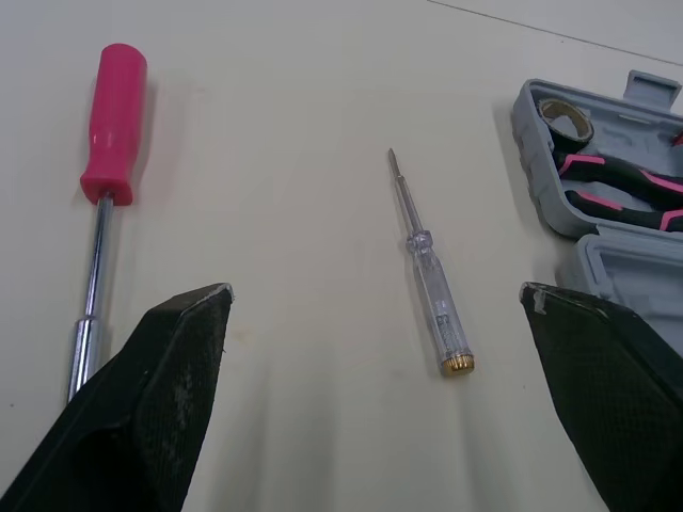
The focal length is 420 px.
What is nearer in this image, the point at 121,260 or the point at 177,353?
the point at 177,353

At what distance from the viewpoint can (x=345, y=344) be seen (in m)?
0.170

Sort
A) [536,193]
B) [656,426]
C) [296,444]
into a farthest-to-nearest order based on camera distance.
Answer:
1. [536,193]
2. [296,444]
3. [656,426]

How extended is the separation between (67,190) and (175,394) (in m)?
0.150

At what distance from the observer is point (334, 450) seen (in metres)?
0.149

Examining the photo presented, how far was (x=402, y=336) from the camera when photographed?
0.178m

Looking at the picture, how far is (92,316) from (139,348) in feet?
0.326

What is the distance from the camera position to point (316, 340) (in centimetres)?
16.8

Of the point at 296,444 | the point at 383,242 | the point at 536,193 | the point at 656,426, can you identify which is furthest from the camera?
the point at 536,193

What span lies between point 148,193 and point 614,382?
0.595 feet

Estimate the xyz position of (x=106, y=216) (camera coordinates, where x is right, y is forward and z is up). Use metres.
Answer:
(-0.096, 0.168, 0.016)

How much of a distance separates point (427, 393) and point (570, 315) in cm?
9.7

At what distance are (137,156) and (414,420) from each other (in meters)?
0.161

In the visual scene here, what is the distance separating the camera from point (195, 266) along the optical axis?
6.77 inches

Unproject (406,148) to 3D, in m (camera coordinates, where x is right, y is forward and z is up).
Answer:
(0.036, 0.238, 0.061)

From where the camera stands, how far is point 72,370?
0.140 m

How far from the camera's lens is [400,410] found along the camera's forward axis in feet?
0.531

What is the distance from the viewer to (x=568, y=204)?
21.4 centimetres

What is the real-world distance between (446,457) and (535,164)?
171 millimetres

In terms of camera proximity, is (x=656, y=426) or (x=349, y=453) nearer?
(x=656, y=426)

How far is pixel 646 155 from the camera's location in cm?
28.7

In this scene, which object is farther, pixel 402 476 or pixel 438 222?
pixel 438 222

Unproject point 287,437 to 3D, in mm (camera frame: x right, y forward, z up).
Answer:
(-20, 147, -64)
